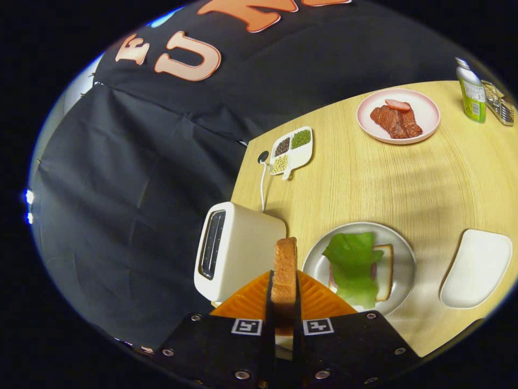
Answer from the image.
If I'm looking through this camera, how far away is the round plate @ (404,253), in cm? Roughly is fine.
~18 centimetres
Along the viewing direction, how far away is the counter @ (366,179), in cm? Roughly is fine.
~30 centimetres
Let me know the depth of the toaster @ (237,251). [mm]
~289 millimetres
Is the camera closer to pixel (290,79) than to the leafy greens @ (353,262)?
no
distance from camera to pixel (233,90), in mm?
~630 millimetres
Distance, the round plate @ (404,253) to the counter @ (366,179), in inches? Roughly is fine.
~7 inches
